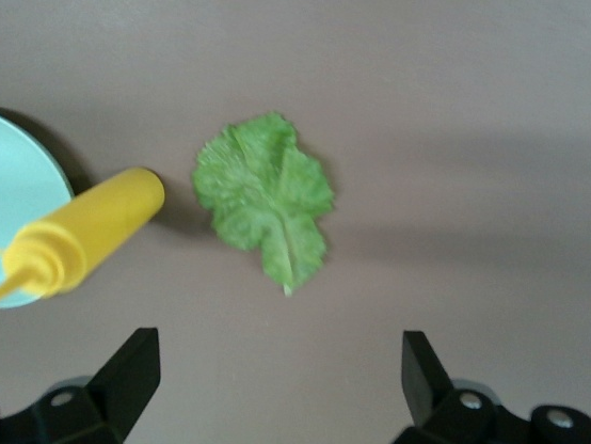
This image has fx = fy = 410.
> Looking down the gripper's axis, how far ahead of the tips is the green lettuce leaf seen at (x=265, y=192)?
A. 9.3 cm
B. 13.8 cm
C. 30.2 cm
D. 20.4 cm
D.
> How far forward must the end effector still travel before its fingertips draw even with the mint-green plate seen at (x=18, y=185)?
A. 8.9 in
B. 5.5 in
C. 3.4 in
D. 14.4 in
A.
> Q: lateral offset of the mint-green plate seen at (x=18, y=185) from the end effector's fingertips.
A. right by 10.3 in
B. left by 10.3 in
B.
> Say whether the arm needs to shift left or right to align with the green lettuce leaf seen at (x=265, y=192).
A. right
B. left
B.
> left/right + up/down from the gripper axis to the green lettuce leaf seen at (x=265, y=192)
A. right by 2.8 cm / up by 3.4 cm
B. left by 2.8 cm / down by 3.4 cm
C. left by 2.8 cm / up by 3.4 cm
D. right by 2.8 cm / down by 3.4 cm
C.
